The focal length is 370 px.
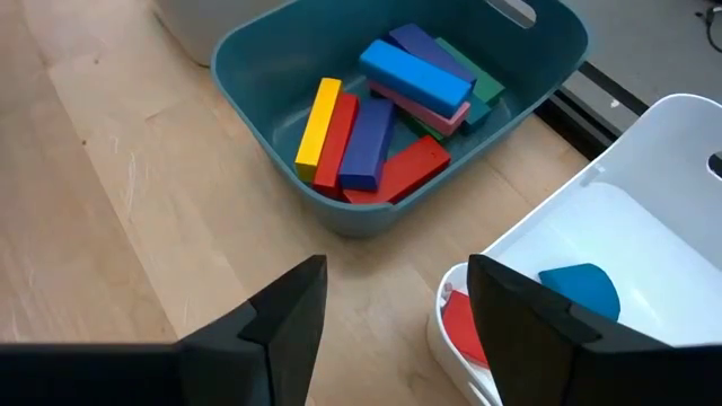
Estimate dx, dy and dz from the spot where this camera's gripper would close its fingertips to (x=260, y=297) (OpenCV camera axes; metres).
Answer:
(-0.032, 0.001, -0.033)

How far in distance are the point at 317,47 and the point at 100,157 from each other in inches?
7.04

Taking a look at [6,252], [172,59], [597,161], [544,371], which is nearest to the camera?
[544,371]

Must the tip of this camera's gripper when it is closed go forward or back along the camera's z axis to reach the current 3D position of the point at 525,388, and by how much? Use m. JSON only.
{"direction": "back", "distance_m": 0.035}

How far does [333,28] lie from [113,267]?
215 mm

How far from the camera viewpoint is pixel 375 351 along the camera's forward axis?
211 millimetres

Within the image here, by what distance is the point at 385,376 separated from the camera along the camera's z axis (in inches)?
8.08

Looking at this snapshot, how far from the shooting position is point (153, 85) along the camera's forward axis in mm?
297

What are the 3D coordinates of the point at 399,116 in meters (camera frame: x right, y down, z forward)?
(0.028, -0.066, 0.272)

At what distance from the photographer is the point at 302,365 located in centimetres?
8.0

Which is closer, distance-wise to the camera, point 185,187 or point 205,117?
point 185,187

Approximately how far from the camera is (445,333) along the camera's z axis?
0.14 meters

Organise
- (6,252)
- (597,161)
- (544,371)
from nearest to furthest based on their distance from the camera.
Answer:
1. (544,371)
2. (597,161)
3. (6,252)

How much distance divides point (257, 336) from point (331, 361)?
0.16 m

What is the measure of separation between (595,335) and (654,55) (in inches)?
75.39

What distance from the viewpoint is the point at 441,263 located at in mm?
234

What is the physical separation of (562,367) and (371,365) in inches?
6.37

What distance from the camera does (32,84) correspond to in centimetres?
29.6

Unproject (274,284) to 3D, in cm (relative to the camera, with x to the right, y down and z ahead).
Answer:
(-2.0, 1.8, 8.3)

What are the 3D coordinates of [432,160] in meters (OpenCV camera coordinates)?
(0.047, -0.030, 0.245)

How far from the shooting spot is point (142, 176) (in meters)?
0.26

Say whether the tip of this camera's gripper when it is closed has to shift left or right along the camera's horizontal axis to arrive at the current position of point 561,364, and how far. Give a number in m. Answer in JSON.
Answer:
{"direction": "right", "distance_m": 0.024}

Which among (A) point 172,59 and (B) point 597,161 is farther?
(A) point 172,59

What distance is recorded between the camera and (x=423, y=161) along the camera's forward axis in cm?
24.5

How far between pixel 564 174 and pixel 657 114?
0.07 metres

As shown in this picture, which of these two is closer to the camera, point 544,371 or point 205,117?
point 544,371

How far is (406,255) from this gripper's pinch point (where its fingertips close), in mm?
129
